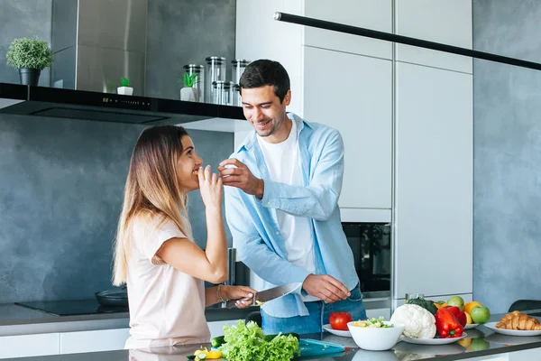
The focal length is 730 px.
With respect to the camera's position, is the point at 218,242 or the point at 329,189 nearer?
the point at 218,242

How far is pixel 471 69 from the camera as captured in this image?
4.56 metres

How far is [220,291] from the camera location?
2.28 metres

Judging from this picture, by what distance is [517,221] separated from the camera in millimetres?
4355

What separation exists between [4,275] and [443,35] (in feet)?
9.24

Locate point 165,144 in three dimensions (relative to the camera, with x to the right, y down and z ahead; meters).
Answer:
(-0.32, -0.11, 2.20)

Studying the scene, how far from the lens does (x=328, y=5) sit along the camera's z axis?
12.9ft

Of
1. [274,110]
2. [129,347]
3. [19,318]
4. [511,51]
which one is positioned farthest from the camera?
[511,51]

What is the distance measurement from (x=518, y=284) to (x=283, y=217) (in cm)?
229

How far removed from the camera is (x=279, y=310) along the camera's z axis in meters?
2.50

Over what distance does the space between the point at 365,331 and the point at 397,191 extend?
2.28 meters

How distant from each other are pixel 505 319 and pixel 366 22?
214 cm

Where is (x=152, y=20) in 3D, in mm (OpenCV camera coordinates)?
(-654, -890, 4078)

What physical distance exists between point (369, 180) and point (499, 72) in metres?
1.15

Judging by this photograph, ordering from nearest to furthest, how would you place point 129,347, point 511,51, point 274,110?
point 129,347 → point 274,110 → point 511,51

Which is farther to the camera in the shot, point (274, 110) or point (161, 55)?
point (161, 55)

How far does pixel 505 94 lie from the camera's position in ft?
14.6

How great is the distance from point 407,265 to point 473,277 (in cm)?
64

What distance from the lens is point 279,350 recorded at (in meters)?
1.73

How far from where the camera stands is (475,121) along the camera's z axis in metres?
4.59

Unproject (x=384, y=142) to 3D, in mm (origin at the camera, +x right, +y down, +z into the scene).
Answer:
(643, -216, 4137)

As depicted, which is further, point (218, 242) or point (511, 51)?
point (511, 51)

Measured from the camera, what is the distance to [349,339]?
2.17 metres
